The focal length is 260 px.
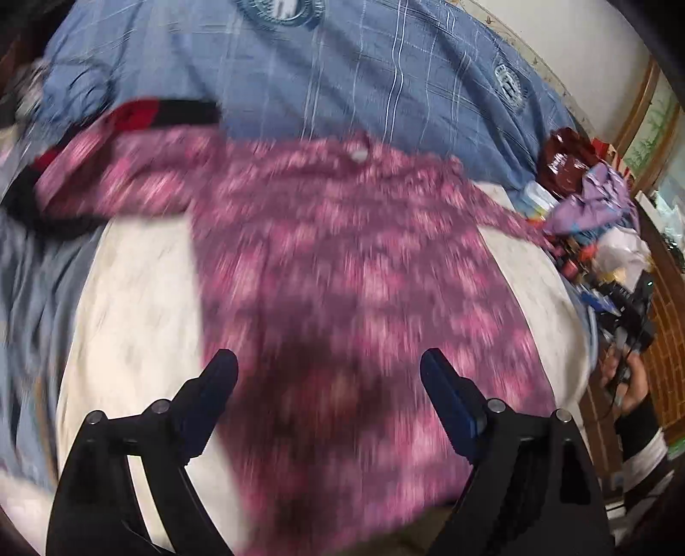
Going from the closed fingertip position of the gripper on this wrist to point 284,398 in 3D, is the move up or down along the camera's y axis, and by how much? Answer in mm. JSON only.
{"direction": "down", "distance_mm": 58}

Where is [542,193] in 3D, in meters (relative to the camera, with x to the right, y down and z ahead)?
(0.602, -0.260, 0.560)

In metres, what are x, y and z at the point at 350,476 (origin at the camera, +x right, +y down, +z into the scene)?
(0.013, 0.160, 0.177)

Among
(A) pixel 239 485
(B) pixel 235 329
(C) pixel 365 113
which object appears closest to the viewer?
(A) pixel 239 485

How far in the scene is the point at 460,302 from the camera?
1.013ft

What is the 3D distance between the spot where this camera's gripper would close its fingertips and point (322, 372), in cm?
9.7

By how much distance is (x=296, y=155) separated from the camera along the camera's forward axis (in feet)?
1.215

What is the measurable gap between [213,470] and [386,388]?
166 mm

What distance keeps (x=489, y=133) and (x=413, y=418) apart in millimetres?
610

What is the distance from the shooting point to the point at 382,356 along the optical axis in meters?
0.242

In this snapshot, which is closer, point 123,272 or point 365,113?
point 123,272

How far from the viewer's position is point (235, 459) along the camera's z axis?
0.522 ft

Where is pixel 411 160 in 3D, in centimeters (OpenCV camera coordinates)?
(13.8, -22.1, 42.9)

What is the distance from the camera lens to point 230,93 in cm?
31.4

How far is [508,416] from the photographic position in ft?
0.201

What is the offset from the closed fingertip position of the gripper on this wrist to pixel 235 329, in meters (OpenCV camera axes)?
(-0.083, 0.005, 0.081)

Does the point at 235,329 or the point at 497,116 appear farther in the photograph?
the point at 497,116

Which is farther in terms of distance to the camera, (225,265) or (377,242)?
(377,242)

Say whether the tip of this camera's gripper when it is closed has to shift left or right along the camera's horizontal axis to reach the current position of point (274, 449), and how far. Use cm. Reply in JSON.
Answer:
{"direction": "left", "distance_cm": 4.6}

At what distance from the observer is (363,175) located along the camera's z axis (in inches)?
15.30

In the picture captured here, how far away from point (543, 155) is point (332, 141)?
628 millimetres

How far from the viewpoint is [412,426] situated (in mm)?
212

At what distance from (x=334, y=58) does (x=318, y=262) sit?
35.4 centimetres

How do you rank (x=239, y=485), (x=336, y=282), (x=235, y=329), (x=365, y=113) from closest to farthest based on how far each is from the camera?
1. (x=239, y=485)
2. (x=235, y=329)
3. (x=336, y=282)
4. (x=365, y=113)

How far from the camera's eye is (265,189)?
329 mm

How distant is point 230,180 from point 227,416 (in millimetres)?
294

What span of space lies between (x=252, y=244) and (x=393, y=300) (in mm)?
162
